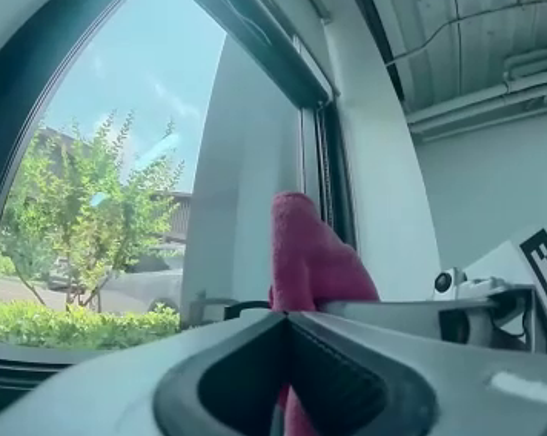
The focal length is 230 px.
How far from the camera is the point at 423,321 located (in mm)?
100

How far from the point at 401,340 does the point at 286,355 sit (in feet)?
0.18

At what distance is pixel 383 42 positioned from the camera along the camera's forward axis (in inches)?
48.82

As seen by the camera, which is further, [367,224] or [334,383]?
[367,224]

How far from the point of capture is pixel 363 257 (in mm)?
655

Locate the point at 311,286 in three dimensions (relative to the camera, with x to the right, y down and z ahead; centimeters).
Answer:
(2.1, 3.8, 12.6)

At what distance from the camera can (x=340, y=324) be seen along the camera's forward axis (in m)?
0.10

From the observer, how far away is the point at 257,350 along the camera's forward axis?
0.283 feet

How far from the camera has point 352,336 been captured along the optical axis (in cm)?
8.1

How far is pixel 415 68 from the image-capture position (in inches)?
61.62

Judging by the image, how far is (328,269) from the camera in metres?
0.13

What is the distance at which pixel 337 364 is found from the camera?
74 millimetres

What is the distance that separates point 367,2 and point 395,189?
50.09 inches

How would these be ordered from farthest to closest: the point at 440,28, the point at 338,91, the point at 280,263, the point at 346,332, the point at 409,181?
the point at 440,28 > the point at 338,91 > the point at 409,181 > the point at 280,263 > the point at 346,332

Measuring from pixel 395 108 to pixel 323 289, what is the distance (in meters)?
0.79

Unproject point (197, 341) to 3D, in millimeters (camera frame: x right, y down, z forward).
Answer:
(-28, 46, 79)

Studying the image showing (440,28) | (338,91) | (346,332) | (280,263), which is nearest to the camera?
(346,332)

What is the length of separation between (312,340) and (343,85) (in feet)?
3.24

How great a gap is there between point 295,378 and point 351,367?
0.152 feet

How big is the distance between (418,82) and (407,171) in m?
1.80

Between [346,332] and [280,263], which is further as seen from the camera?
[280,263]

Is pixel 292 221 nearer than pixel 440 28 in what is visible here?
Yes

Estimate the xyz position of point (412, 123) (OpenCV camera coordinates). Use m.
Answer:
(1.228, -0.817, 1.745)
